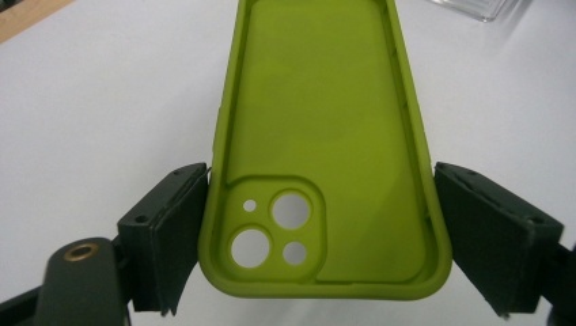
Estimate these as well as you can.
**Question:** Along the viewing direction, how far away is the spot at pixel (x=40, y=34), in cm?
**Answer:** Around 29.7 cm.

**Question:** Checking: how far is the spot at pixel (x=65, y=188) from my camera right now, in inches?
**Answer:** Estimated at 8.4 in.

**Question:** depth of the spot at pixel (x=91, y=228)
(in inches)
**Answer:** 7.8 in or so.

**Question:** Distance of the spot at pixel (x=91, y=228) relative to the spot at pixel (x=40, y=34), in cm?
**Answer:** Straight line: 23.4 cm.

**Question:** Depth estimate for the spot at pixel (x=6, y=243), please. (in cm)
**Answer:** Roughly 19.5 cm.

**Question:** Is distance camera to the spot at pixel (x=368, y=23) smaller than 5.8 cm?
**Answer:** No

